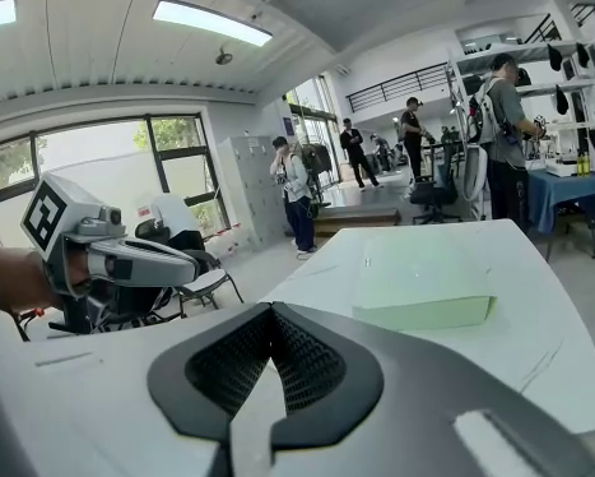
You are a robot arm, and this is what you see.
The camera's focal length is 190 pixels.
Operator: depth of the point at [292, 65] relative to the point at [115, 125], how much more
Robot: about 0.76 metres
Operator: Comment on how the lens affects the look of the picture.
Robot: The wide-angle lens bends straight lines, so the room looks curved and tilted.
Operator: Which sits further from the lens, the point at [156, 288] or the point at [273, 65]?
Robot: the point at [273, 65]
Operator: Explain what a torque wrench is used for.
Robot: A torque wrench is used to tighten a nut or bolt to a specific torque.
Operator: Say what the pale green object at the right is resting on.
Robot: The pale green object is resting on a white tabletop.
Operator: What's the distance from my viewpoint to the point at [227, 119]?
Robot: about 2.93 metres
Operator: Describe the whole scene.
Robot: This is a wide-angle view of a bright indoor workspace with large windows, lockers and shelves. A dark gripper is in the foreground over a white table, and several people are standing farther back in the room.
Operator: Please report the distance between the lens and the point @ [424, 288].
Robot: about 0.33 metres
